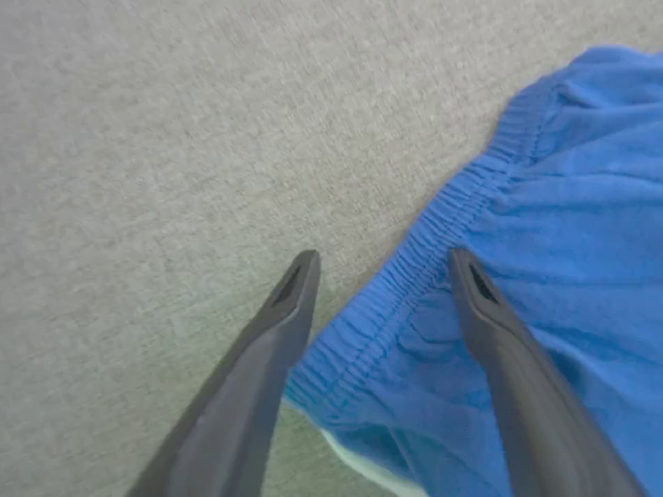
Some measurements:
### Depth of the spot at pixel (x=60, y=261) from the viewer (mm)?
Approx. 129 millimetres

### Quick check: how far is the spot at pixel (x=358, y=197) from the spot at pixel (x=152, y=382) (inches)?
Approx. 4 inches

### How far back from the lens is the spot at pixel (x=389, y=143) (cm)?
Approx. 12 centimetres

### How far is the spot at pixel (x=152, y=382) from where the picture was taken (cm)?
Approx. 12 centimetres

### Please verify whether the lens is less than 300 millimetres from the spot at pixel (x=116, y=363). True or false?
True

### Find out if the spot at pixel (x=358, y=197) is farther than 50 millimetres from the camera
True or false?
True

